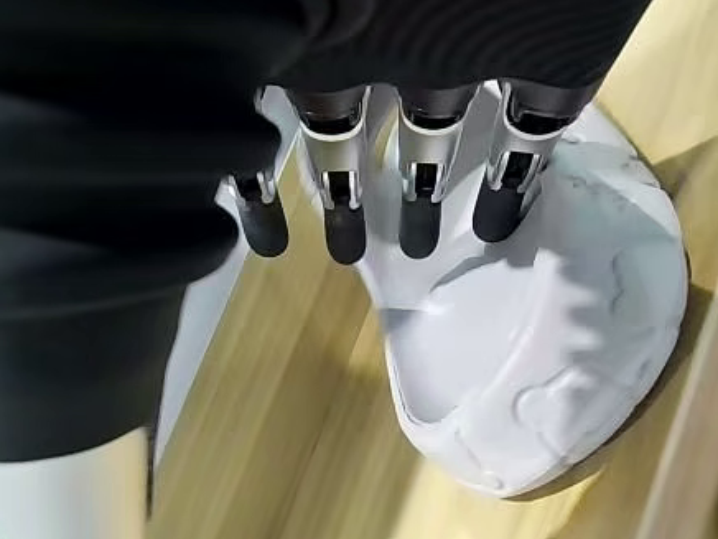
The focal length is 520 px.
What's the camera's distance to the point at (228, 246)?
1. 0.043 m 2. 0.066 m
2
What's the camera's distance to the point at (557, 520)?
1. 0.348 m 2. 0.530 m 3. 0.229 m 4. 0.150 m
4
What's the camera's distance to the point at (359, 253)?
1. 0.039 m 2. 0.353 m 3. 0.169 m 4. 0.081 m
3
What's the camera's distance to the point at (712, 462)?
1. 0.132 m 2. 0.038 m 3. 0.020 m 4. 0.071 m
1
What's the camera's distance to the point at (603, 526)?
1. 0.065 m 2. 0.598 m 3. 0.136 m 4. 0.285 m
3
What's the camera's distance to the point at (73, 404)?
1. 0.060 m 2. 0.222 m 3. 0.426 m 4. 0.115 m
1
